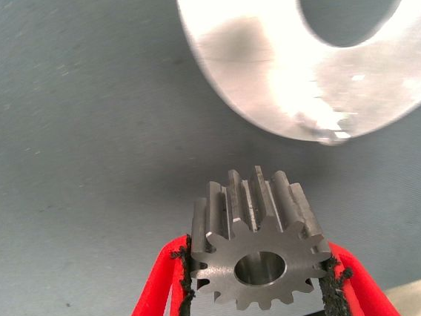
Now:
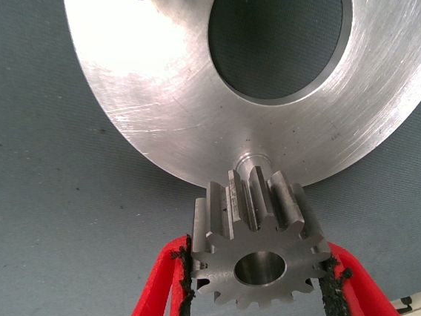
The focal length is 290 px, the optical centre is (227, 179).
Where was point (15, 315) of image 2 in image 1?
[45, 269]
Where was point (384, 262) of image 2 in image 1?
[411, 236]
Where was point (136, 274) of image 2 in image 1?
[174, 229]
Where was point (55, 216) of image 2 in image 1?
[109, 152]
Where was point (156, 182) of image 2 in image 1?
[214, 121]
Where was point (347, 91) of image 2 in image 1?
[404, 37]
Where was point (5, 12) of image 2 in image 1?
out of view
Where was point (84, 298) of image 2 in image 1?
[117, 254]
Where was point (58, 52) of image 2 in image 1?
out of view
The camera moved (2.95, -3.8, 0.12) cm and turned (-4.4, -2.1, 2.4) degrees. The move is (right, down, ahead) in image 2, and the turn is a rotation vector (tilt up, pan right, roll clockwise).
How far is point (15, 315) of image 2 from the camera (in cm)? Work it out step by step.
In image 1: (45, 269)
Lens distortion: small
With the camera's turn undone = (45, 269) rotated by (4.4, 2.1, -2.4) degrees = (66, 250)
Disparity in y = 250 - 315 = -65 px
Pixels from centre = 250 - 179 = 71 px
Depth = (focal length * move down - pixels from centre * move ahead) / disparity = (290 * (-3.8) - 71 * 0.12) / (-65) = (-1102 - 8.52) / (-65) = -1110.52 / (-65) = 17.1 cm
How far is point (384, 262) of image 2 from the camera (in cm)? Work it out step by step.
In image 1: (411, 236)
Lens distortion: small
With the camera's turn undone = (411, 236) rotated by (4.4, 2.1, -2.4) degrees = (426, 206)
Disparity in y = 206 - 262 = -56 px
Pixels from centre = 206 - 179 = 27 px
Depth = (focal length * move down - pixels from centre * move ahead) / disparity = (290 * (-3.8) - 27 * 0.12) / (-56) = (-1102 - 3.24) / (-56) = -1105.24 / (-56) = 19.7 cm
